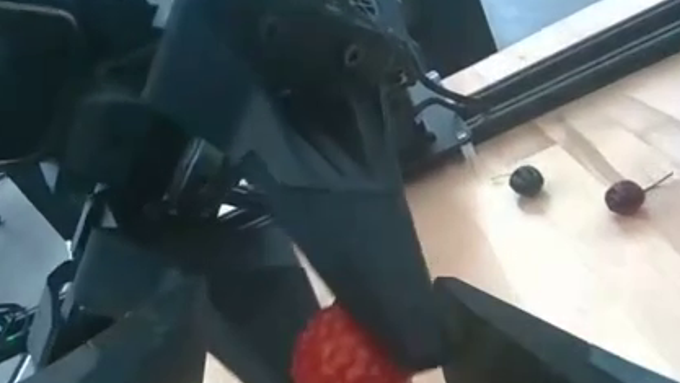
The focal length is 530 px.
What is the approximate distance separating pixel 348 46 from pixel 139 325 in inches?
3.00

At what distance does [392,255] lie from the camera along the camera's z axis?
0.316 feet

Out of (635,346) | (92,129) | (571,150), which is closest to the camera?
(92,129)

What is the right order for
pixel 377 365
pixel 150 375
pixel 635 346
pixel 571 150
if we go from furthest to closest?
pixel 571 150
pixel 635 346
pixel 377 365
pixel 150 375

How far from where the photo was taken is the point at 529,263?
1.280ft

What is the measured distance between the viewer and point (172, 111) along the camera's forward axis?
0.374 ft

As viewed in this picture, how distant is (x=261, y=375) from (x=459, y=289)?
0.05 metres

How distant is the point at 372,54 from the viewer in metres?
0.13

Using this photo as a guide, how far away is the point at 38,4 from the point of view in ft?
0.38

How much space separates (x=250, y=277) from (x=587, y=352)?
8.3 cm

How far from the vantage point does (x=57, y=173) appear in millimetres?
140

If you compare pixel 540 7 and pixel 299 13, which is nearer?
pixel 299 13

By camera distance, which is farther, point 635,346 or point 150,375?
point 635,346

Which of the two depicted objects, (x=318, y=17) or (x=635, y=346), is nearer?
(x=318, y=17)

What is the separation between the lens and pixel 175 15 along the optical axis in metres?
0.11

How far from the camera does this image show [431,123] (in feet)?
1.90

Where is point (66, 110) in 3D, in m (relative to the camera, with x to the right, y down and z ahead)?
(-0.071, -0.021, 0.132)

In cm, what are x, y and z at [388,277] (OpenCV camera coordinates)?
(0.9, 1.6, 9.5)

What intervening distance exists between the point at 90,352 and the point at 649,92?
531 millimetres

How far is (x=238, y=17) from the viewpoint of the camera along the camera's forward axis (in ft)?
0.35

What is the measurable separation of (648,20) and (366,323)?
0.57 metres

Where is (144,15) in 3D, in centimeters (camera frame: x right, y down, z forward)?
(-4.9, -4.4, 13.0)

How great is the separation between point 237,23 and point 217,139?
0.079 ft
